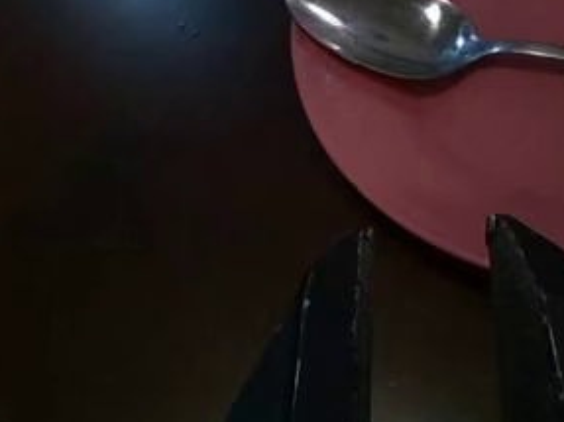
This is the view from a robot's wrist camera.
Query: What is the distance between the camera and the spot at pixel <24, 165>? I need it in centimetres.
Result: approx. 28.4 cm
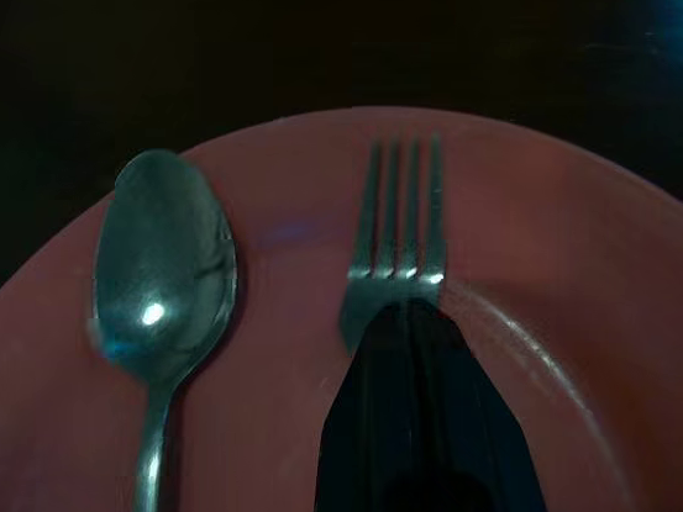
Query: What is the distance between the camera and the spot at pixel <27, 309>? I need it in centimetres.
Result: approx. 13.0 cm
